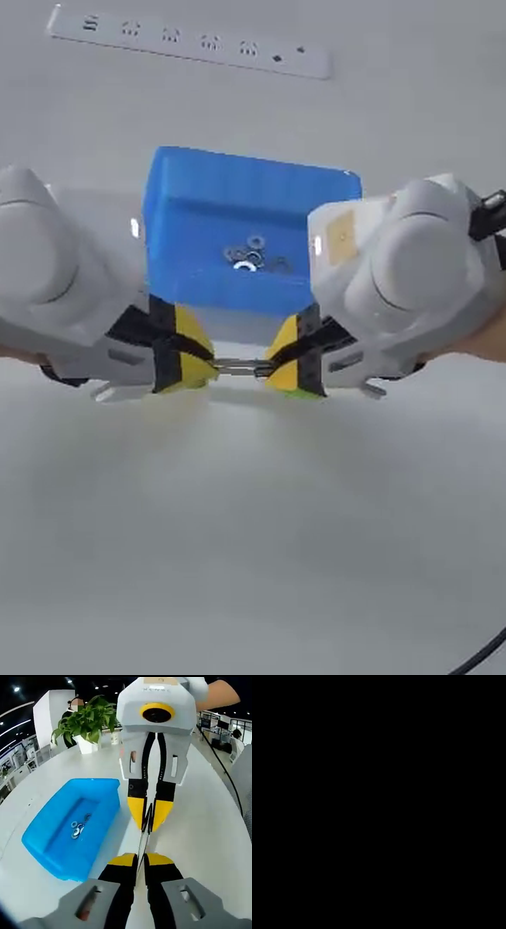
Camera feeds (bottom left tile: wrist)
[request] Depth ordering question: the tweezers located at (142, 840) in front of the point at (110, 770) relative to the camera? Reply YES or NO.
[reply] YES
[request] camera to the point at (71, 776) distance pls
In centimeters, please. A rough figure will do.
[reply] Around 37 cm.
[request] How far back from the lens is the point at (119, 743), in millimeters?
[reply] It's about 657 mm away.
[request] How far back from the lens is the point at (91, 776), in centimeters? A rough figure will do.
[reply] 33 cm from the camera.
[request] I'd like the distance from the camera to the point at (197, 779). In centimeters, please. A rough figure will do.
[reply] Somewhere near 25 cm.
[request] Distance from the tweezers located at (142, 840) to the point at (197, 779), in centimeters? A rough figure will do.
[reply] My estimate is 23 cm.
